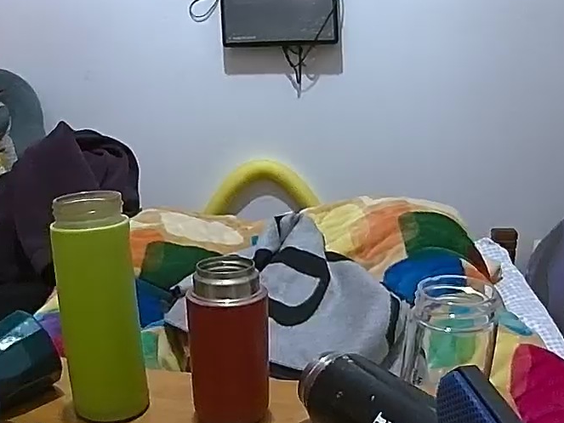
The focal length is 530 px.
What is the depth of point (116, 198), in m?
0.389
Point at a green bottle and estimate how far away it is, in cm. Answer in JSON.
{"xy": [93, 264], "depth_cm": 37.4}
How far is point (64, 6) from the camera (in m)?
1.879
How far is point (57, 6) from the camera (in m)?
1.886
